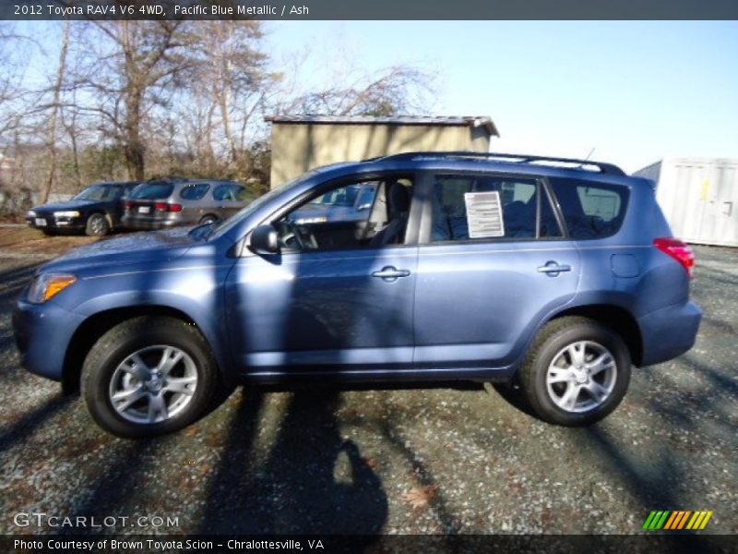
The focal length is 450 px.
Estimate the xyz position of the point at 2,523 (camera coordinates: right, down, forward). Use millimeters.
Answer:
(-1781, 1198, 2168)

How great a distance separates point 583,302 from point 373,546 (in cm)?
195

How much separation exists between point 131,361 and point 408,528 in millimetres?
1910

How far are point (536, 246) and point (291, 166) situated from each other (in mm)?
13334

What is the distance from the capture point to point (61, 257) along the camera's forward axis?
3.06m

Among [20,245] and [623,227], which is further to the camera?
[20,245]

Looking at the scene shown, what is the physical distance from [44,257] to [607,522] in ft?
34.4

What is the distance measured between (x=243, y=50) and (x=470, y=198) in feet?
91.8

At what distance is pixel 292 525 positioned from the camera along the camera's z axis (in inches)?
85.8

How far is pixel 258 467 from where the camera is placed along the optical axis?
8.52 ft

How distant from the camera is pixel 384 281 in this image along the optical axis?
9.17 ft

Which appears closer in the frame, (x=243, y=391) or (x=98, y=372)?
(x=98, y=372)

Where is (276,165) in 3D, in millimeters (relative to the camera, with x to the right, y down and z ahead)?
(-3162, -3791, 15227)

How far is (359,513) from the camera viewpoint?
2.26m

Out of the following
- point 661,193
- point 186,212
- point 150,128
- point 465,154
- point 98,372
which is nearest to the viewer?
point 98,372

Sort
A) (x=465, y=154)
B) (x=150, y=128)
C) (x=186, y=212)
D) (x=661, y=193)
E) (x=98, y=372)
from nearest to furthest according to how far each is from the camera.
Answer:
(x=98, y=372) → (x=465, y=154) → (x=186, y=212) → (x=661, y=193) → (x=150, y=128)

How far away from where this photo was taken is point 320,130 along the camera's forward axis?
49.0 feet

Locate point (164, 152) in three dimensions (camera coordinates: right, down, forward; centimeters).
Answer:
(-1024, -622, 2238)

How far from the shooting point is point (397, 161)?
3039 millimetres

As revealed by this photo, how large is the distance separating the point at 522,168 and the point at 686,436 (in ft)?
6.91

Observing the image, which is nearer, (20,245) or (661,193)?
(20,245)

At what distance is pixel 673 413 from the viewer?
3299 millimetres

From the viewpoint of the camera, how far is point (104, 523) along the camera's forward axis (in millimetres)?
2197
